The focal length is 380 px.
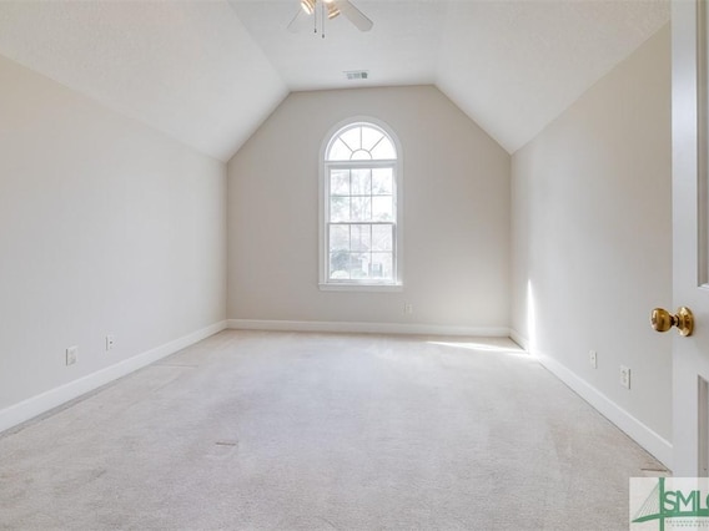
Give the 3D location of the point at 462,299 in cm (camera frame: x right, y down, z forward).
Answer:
(136, 43, 477)

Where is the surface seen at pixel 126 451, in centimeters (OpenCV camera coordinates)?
(-117, 96, 198)

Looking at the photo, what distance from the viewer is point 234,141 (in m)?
4.88

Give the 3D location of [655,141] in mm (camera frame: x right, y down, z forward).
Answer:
(1555, -641, 1947)

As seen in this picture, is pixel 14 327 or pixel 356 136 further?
pixel 356 136

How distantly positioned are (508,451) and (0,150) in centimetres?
332

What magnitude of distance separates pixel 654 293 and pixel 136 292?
12.6 ft

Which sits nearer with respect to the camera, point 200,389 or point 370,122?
point 200,389

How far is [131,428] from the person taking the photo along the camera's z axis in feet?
7.37

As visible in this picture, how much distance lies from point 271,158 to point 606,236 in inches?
157

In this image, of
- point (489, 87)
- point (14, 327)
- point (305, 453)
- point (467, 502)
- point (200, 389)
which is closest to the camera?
point (467, 502)

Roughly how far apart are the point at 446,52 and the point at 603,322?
116 inches

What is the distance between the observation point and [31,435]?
2.17m

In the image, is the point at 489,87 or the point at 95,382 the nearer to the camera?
the point at 95,382

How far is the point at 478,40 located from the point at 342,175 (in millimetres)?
2311

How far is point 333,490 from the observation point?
5.41 ft

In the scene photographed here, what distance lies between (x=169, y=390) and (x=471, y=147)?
4.16 meters

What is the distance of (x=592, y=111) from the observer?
2622 mm

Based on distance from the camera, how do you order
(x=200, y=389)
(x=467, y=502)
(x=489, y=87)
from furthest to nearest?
(x=489, y=87), (x=200, y=389), (x=467, y=502)

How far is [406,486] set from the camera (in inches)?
66.0

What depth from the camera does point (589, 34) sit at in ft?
7.51

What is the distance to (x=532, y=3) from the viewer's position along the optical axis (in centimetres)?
247

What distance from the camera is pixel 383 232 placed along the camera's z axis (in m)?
5.00
